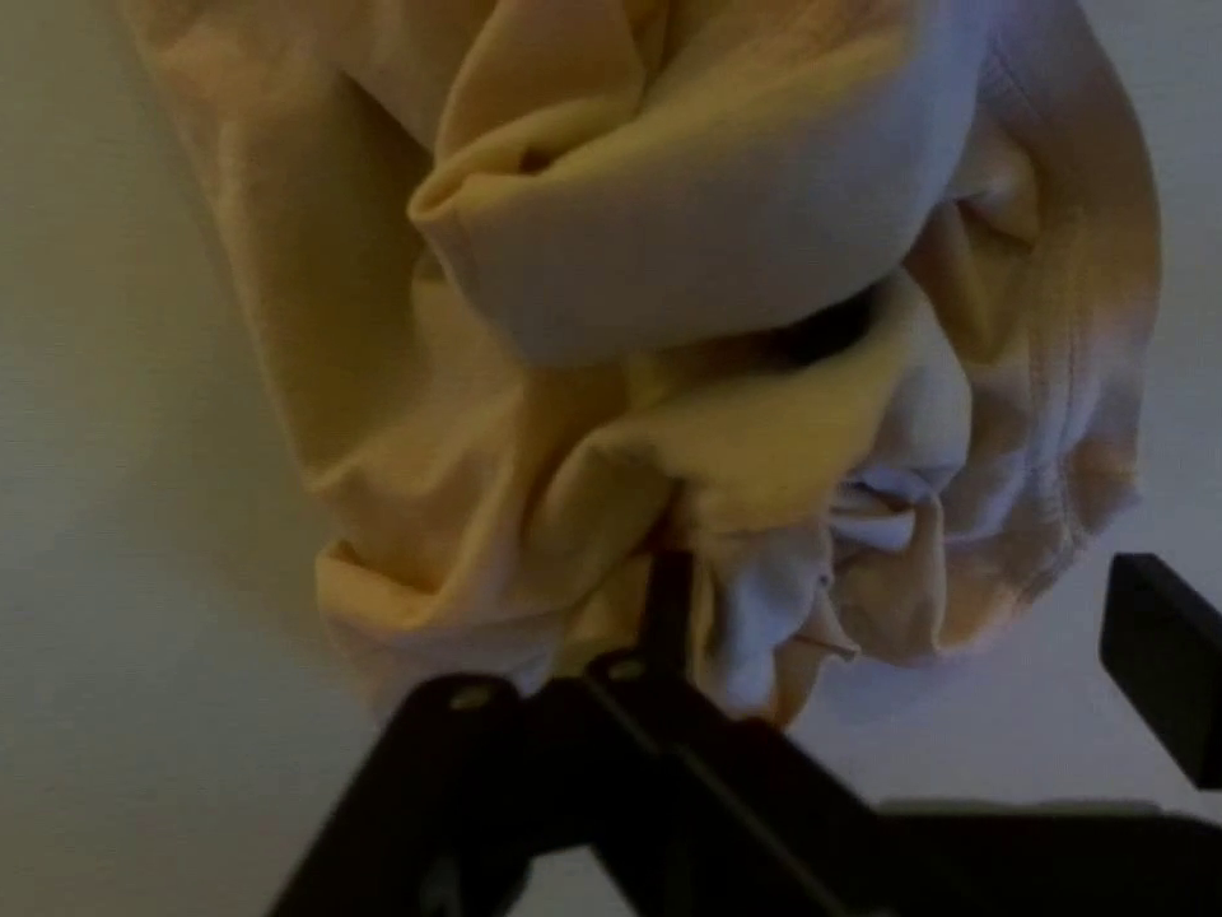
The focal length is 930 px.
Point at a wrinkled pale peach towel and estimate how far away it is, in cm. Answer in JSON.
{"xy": [554, 192], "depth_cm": 13.6}
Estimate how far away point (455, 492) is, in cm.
18.6
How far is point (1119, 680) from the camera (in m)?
0.157
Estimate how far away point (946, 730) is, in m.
0.249
